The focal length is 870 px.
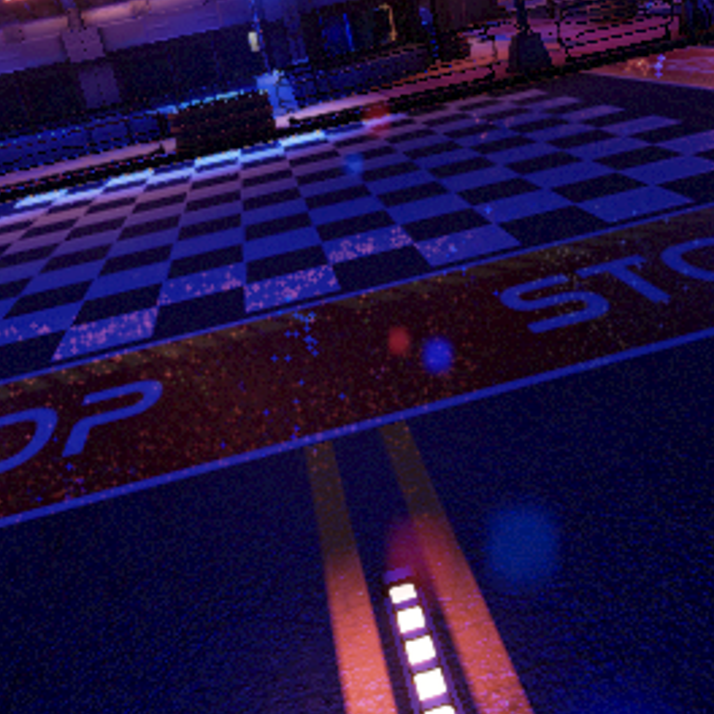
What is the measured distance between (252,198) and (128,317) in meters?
4.78

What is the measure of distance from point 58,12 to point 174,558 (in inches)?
785

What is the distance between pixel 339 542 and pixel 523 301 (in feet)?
10.3

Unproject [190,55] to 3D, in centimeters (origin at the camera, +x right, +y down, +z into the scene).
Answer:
(-439, -805, 2224)

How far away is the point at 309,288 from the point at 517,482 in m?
4.25

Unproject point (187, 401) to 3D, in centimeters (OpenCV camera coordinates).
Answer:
(-125, 29, 661)

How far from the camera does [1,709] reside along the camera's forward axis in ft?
13.2

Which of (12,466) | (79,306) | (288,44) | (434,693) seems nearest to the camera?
(434,693)

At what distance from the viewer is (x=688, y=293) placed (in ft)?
21.0

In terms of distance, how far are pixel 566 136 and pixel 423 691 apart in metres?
10.6

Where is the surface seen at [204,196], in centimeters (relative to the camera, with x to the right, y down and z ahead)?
(-251, -272, 1418)

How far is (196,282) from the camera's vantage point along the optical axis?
9.52 m

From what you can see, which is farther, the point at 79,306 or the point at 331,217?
the point at 331,217

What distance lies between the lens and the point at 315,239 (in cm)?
1014

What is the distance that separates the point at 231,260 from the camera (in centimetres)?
1004

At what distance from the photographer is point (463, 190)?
10.8 m

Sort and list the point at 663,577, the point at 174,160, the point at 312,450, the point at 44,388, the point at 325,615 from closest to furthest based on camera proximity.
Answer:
1. the point at 663,577
2. the point at 325,615
3. the point at 312,450
4. the point at 44,388
5. the point at 174,160

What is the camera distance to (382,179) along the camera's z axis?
1244 cm

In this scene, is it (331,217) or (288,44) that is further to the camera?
(288,44)

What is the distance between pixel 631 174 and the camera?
9.83m

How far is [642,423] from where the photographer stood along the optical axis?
493 centimetres

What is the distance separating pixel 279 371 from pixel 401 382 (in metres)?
1.11

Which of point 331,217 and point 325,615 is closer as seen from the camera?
point 325,615
